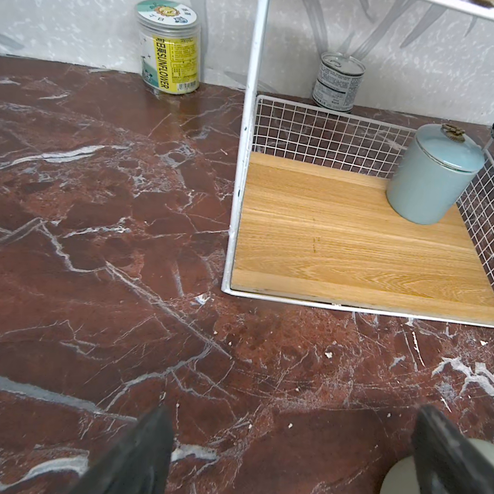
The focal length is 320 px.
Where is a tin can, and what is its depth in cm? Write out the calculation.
Position in the image: (340, 76)
Edge pixels: (317, 75), (357, 88)
Size in pixels = √((357 − 317)² + (88 − 75)²) = 42 px
Real size ≈ 6.7 cm
Distance = focal length × real size / size in pixels = 320 × 6.7 / 42 = 51.0 cm
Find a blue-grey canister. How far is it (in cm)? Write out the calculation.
Position in the image: (441, 163)
Edge pixels: (405, 152), (460, 194)
Size in pixels = √((460 − 405)² + (194 − 152)²) = 69 px
Real size ≈ 7.6 cm
Distance = focal length × real size / size in pixels = 320 × 7.6 / 69 = 35.2 cm
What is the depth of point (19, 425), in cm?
20.9
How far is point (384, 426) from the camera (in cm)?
26.0
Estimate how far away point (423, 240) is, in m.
0.385
